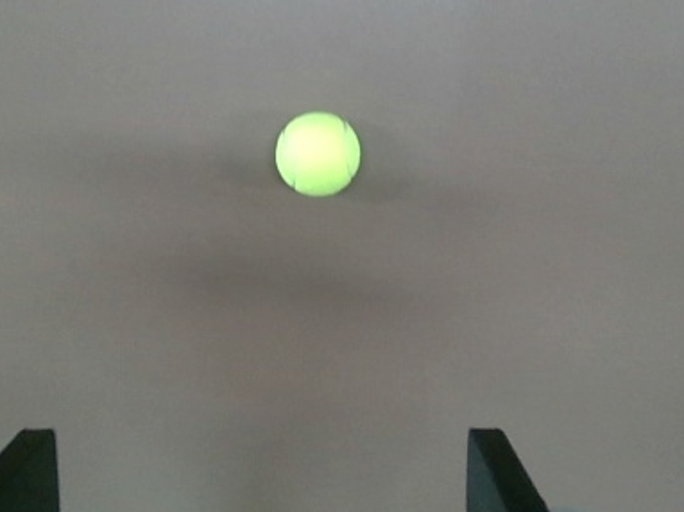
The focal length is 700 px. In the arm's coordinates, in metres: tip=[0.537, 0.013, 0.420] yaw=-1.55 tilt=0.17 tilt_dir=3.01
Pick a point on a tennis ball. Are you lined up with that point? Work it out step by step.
Tennis ball: at (316, 151)
Where the gripper would land: (306, 139)
Offset right in the picture ≈ 0.007 m
Offset up in the picture ≈ -0.009 m
Picture right, in the arm's axes = (cos(yaw), sin(yaw)) = (cos(-1.55), sin(-1.55)) = (0.021, -1.000)
Picture up, in the arm's axes = (-sin(yaw), cos(yaw)) = (1.000, 0.021)
Move = offset right × picture right + offset up × picture up = 0.007 × (0.021, -1.000) + (-0.009) × (1.000, 0.021) = (-0.009, -0.007) m
Goal = tip + move = (0.537, 0.013) + (-0.009, -0.007) = (0.528, 0.006) m
Distance to move = √((-0.009)² + (-0.007)²) = 0.011 m
Lined up (within 0.02 m)? 0.011 < 0.02, so yes
